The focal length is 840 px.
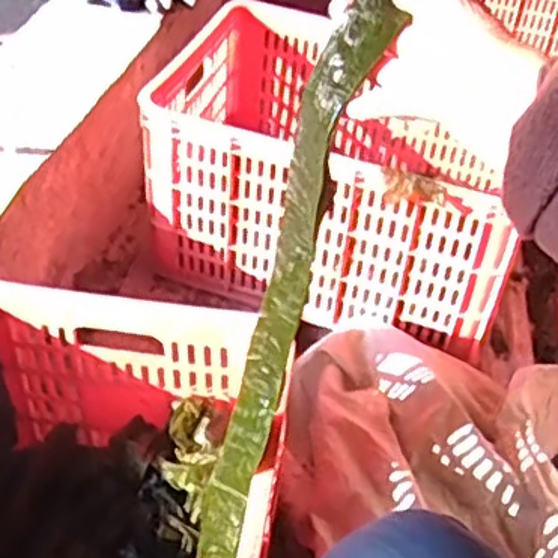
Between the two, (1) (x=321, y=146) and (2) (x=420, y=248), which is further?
(2) (x=420, y=248)

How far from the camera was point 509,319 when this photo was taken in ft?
3.878

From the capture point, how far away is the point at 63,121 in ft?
4.457

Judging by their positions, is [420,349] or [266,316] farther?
[420,349]

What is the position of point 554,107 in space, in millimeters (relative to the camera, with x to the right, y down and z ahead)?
(128, -80, 387)

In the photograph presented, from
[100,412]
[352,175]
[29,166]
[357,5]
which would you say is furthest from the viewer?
[29,166]

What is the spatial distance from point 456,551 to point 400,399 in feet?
1.718

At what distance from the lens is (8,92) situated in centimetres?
133.2

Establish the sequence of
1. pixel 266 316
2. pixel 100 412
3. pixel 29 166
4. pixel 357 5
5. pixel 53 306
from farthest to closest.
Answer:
pixel 29 166
pixel 100 412
pixel 53 306
pixel 266 316
pixel 357 5

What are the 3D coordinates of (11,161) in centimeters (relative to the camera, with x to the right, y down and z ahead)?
(-34.3, -15.0, 108.3)

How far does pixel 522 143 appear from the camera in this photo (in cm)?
39.4

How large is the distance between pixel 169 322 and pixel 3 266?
321mm

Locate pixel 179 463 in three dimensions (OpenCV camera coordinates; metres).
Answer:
(-0.089, 0.167, 0.764)

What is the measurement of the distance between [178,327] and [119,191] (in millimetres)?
577

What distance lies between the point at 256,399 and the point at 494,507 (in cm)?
38.8

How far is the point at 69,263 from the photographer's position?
118.0 centimetres

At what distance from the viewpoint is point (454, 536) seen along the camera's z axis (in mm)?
441

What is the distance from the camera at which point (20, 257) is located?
3.441 ft

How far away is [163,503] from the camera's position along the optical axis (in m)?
0.755

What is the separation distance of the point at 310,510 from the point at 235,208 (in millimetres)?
399

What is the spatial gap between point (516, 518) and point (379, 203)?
0.380m

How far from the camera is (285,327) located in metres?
0.615

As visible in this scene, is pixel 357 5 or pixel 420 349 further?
pixel 420 349
